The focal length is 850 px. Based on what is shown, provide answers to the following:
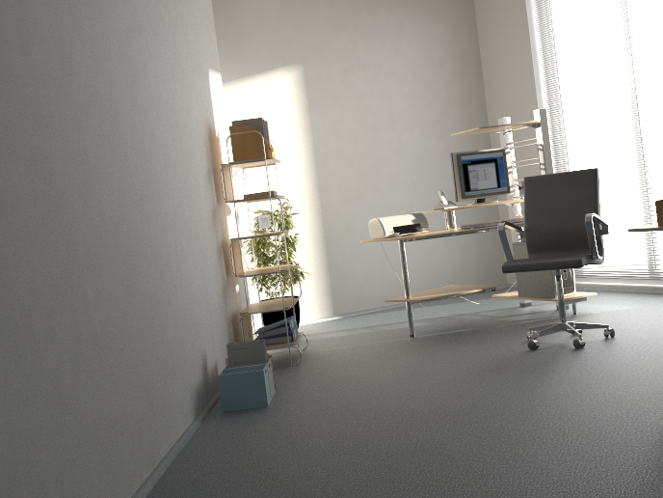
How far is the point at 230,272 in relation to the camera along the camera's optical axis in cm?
595

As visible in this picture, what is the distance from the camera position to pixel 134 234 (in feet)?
11.9

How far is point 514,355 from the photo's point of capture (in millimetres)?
5050

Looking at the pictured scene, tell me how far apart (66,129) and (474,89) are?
6138 millimetres

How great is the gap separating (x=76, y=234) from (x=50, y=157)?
29cm

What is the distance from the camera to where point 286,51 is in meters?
7.67

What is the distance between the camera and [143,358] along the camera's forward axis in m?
3.55

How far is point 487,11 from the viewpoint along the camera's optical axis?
328 inches

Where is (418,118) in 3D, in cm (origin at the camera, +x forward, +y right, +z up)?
(824, 85, 127)

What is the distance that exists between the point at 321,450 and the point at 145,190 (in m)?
1.41

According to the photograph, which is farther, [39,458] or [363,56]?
[363,56]

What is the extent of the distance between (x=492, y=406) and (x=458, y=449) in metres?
0.64

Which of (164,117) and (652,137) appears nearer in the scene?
(164,117)

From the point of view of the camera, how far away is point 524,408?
382 cm

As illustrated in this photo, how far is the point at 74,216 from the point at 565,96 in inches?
222

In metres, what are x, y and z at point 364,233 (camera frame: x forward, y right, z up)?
(7.98, 0.31, 0.15)

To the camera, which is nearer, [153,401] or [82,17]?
[82,17]

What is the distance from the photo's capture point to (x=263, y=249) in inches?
274

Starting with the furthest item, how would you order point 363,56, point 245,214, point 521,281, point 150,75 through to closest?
point 363,56 > point 245,214 > point 521,281 > point 150,75

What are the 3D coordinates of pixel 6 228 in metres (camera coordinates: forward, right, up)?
(2.37, -0.89, 0.06)

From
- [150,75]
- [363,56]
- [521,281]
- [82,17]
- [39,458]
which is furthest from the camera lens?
[363,56]

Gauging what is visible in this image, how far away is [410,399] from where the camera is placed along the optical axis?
429 centimetres

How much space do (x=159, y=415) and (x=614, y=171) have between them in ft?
16.4
